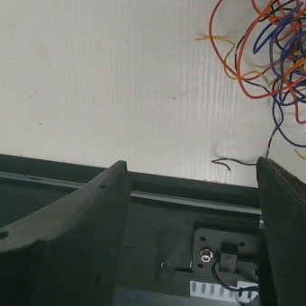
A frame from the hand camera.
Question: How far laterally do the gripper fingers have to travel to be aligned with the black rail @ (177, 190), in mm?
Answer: left by 17 millimetres

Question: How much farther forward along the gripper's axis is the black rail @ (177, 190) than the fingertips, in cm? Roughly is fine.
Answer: 9 centimetres

